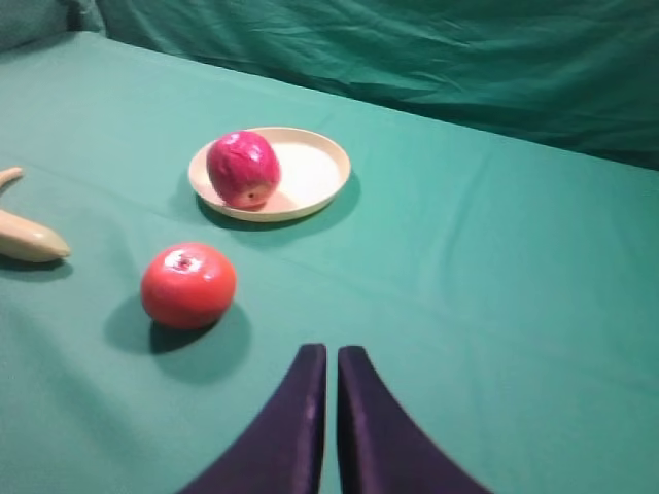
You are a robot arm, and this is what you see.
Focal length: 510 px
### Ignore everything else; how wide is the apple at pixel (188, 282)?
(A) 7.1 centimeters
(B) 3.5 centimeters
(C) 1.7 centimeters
A

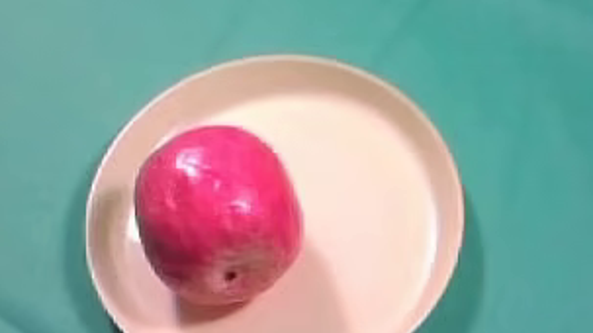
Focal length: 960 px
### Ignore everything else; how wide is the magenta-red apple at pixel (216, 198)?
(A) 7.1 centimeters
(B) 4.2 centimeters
A

